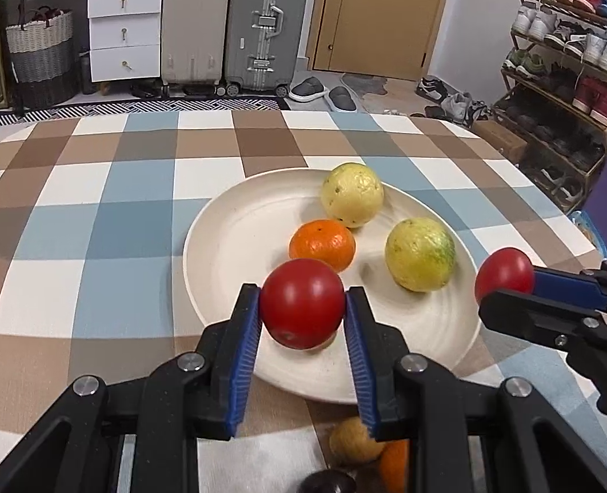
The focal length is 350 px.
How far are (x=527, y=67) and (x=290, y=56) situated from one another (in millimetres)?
1230

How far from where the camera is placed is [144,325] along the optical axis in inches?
8.36

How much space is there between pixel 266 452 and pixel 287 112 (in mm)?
426

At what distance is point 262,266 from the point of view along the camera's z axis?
26.3 cm

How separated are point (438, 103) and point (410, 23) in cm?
60.7

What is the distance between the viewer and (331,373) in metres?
0.209

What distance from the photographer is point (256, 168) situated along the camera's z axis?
0.360 meters

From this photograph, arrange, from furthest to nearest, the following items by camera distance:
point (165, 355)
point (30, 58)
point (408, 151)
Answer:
point (30, 58)
point (408, 151)
point (165, 355)

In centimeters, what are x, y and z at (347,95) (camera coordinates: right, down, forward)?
(22.8, -77.6, 168.6)

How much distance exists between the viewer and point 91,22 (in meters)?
1.164

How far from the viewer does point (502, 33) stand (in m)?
1.624

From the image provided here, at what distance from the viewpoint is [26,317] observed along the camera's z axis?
18.8 centimetres

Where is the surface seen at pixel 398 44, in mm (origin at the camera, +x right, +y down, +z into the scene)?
(674, -1393, 2095)

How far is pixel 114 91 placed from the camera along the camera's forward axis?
1525 millimetres

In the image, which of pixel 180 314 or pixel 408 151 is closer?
pixel 180 314

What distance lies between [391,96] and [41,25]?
6.725ft

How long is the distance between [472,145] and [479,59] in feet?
6.334

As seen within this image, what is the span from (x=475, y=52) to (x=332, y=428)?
2.463m

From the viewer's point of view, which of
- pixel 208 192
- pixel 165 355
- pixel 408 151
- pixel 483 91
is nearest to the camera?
pixel 165 355

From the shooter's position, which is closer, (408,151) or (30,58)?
(408,151)

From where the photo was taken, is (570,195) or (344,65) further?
(344,65)

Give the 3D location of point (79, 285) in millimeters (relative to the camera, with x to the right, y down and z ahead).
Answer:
(-164, 33, 220)

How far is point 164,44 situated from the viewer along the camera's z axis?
1336 mm
